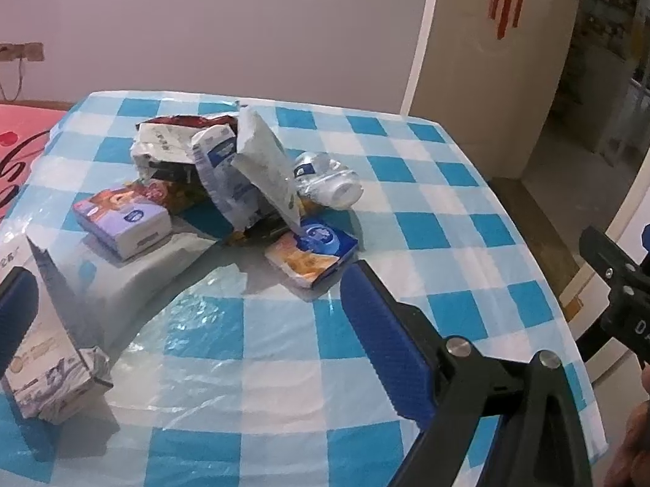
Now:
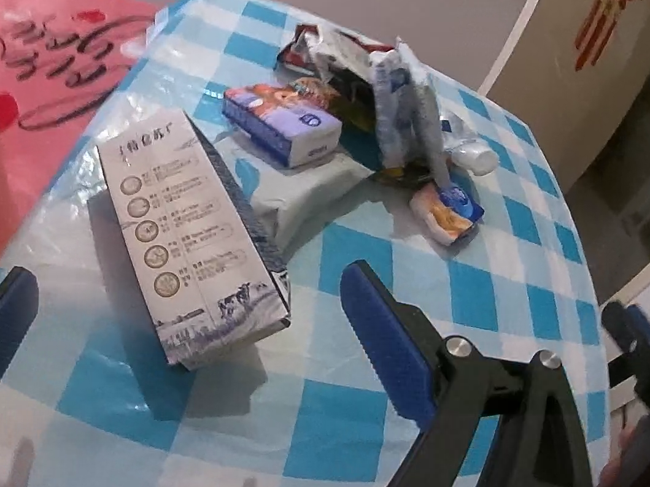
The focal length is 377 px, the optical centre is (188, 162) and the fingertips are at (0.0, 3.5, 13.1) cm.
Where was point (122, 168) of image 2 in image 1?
out of view
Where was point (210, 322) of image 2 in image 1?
[42, 387]
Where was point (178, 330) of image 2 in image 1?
[25, 394]
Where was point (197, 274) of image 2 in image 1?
[33, 355]
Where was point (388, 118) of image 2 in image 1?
[216, 191]
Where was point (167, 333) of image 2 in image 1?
[19, 397]
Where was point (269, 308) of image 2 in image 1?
[77, 375]
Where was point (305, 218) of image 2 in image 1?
[150, 296]
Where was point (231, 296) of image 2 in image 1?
[53, 368]
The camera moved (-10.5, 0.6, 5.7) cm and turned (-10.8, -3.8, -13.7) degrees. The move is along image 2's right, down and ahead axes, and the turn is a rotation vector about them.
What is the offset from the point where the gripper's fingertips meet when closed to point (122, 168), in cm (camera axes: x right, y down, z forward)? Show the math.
Same point in image 1: out of view, so can't triangulate
Estimated depth ≈ 20.0 cm
Right of the camera = (x - centre x) × depth / focal length = (122 - 188) × 20.0 / 377 = -3.5 cm
Down from the camera = (y - centre y) × depth / focal length = (168 - 162) × 20.0 / 377 = 0.3 cm
Offset = (right, down, depth) - fingertips = (-3.5, 0.3, 20.0) - (0.0, 3.5, 13.1) = (-3.5, -3.2, 6.9) cm
Between the fingers? no
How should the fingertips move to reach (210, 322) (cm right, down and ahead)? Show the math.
Same point in image 1: (42, 387)
Lens distortion: too large to triangulate
Estimated depth ≈ 14.5 cm
Right of the camera ≈ 0.9 cm
Down from the camera ≈ 6.6 cm
Offset = (right, down, depth) - fingertips = (0.9, 6.6, 14.5) - (0.0, 3.5, 13.1) = (0.9, 3.1, 1.4) cm
Between the fingers? no
